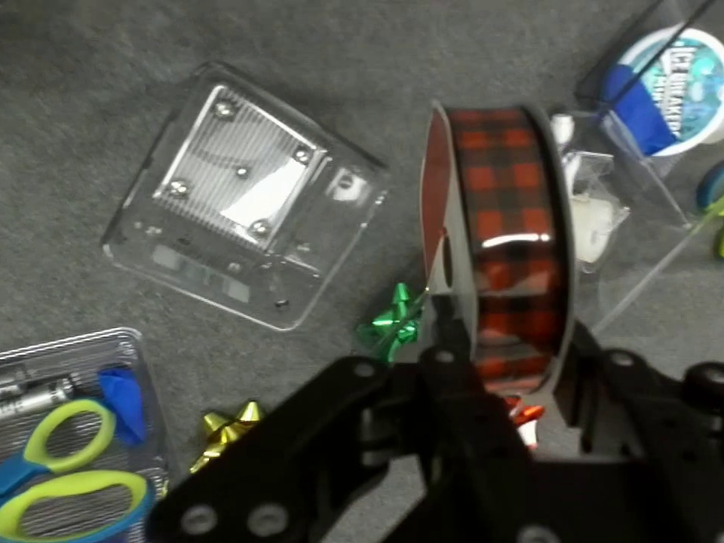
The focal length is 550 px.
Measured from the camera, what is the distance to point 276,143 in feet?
1.060

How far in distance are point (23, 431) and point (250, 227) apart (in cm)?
18.2

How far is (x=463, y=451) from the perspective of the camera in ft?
0.287

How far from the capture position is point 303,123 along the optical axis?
1.055 ft

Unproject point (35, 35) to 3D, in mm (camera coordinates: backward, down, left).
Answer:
(-275, -111, 153)

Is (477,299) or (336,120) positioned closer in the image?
(477,299)

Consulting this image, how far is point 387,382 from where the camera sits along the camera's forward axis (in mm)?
120

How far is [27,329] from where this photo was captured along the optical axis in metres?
0.338

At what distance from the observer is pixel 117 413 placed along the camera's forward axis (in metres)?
0.355

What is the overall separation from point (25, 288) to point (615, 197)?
14.74 inches

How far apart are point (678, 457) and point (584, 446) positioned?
50mm

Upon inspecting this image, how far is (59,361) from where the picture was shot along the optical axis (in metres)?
0.348

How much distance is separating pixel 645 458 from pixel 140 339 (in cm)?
32.7

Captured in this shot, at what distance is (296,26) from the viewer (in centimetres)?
29.8

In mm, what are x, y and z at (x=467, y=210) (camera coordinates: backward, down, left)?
(-130, -15, -25)

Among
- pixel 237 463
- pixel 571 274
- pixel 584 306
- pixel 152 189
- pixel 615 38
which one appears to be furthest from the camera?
pixel 584 306

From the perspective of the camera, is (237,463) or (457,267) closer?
(237,463)

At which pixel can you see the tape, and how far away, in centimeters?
(591, 227), 36.3 centimeters
